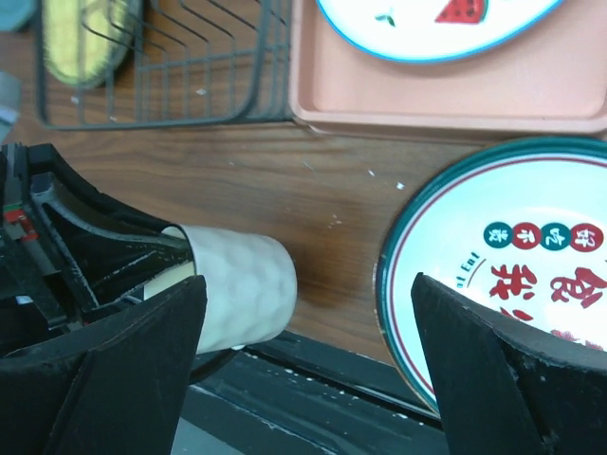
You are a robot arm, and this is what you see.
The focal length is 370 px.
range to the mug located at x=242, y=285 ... 9.7 inches
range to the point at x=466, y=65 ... 10.2 inches
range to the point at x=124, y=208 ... 9.9 inches
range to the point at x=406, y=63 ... 11.0 inches
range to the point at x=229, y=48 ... 14.8 inches
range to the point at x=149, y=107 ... 17.2 inches
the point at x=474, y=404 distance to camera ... 3.6 inches
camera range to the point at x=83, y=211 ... 8.4 inches
